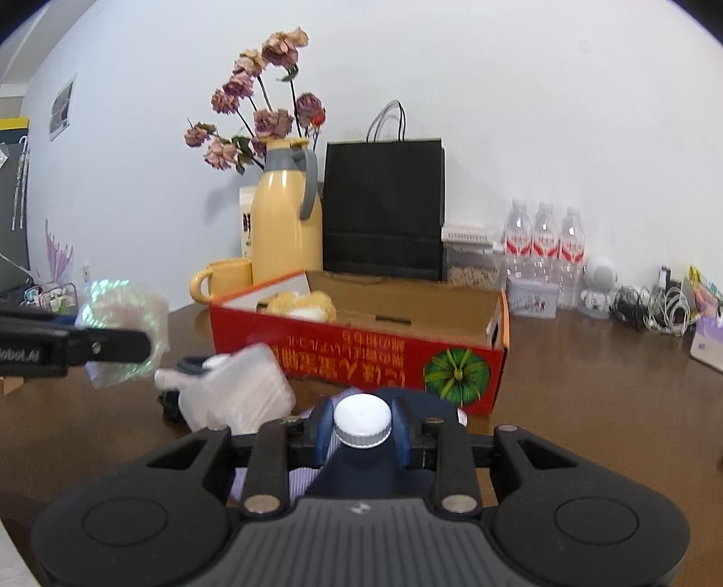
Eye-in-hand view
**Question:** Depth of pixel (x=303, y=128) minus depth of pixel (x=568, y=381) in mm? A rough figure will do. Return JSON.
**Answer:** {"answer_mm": 247}

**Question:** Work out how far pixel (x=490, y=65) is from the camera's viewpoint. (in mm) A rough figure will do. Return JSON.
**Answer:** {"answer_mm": 559}

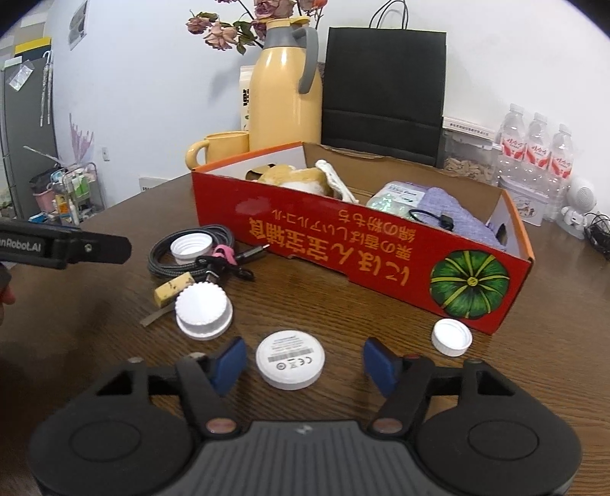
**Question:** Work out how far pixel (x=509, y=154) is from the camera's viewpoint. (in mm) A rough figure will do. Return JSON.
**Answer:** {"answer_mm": 433}

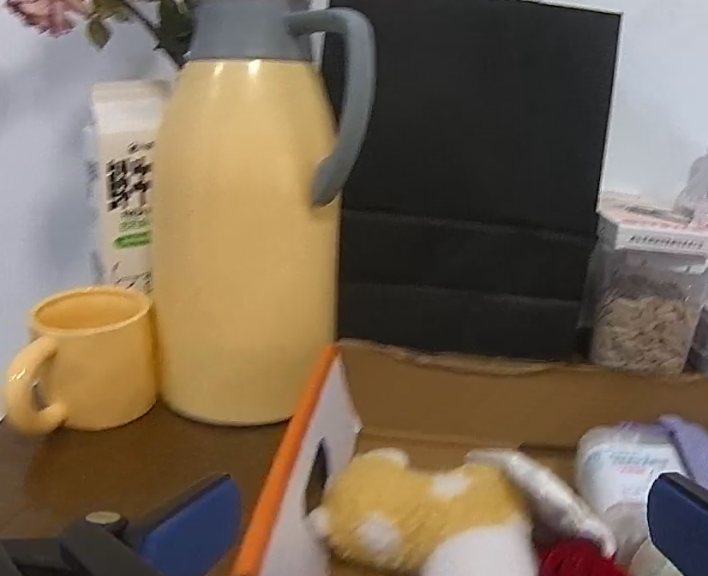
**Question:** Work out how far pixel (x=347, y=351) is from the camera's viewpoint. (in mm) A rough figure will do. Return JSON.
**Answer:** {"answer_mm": 422}

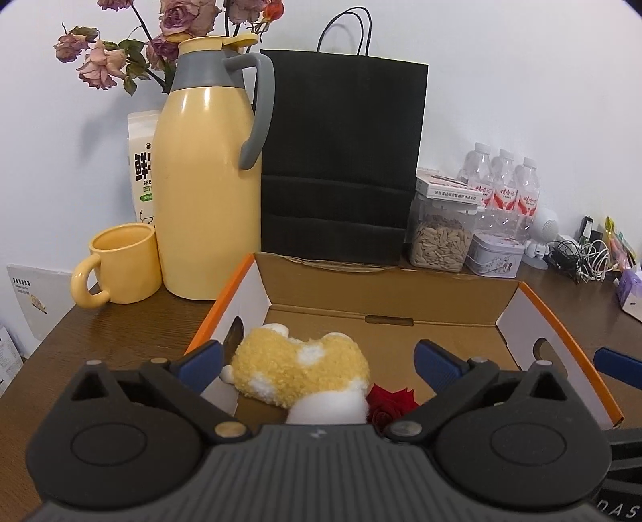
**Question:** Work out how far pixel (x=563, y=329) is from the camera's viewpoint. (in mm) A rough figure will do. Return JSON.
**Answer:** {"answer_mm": 219}

